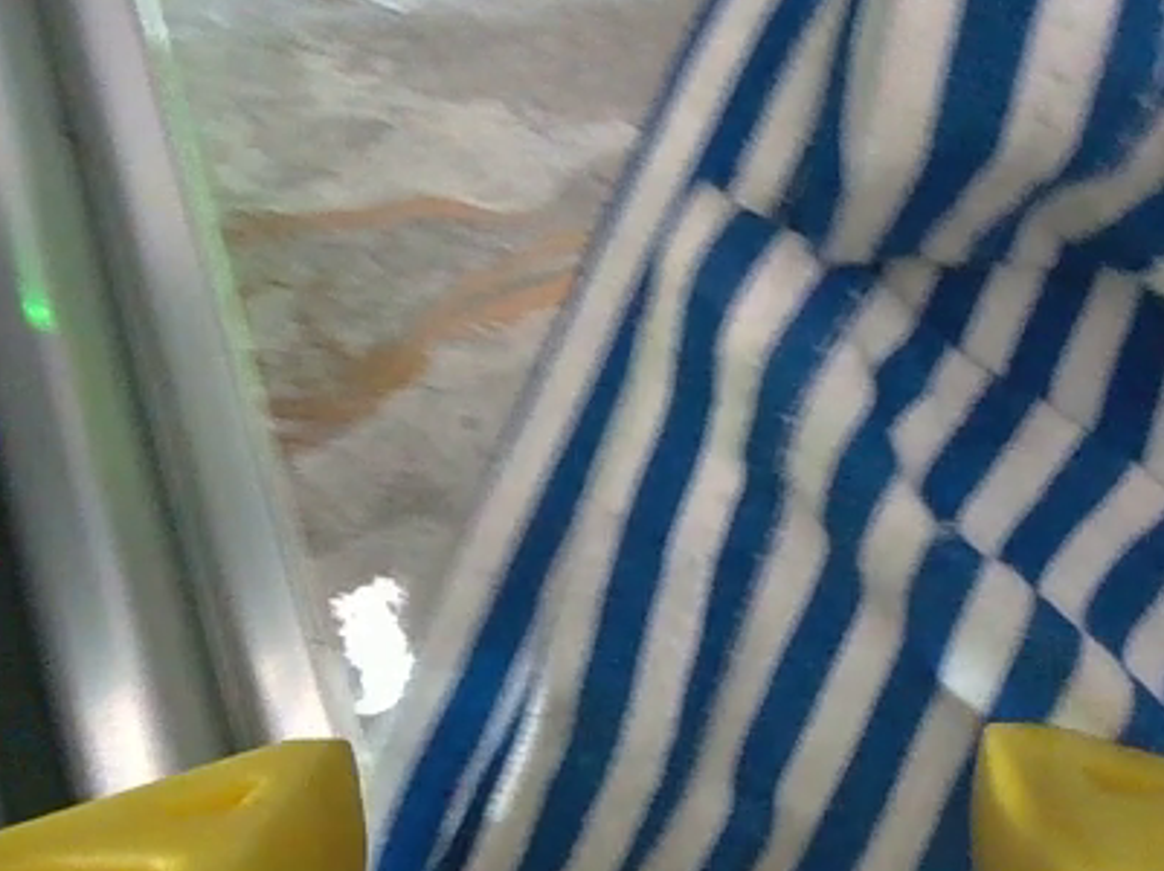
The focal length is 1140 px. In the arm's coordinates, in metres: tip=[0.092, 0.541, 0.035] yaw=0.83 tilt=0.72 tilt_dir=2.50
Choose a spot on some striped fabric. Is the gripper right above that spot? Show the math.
Striped fabric: pixel (1069, 335)
Going straight down, the gripper lands at: (680, 775)
Offset right in the image ≈ 0.039 m
Offset up in the image ≈ 0.040 m
Image right, in the arm's axes = (cos(yaw), sin(yaw)) = (cos(0.83), sin(0.83)) = (0.675, 0.738)
Image up, in the arm's axes = (-sin(yaw), cos(yaw)) = (-0.738, 0.675)
Move = offset right · image right + offset up · image up = 0.039 · (0.675, 0.738) + 0.040 · (-0.738, 0.675) = (-0.003, 0.056) m
Target = tip + move = (0.092, 0.541) + (-0.003, 0.056) = (0.089, 0.597) m
Length of the move = √((-0.003)² + 0.056²) = 0.056 m
Lined up (within 0.02 m)? 0.056 ≥ 0.02, so no
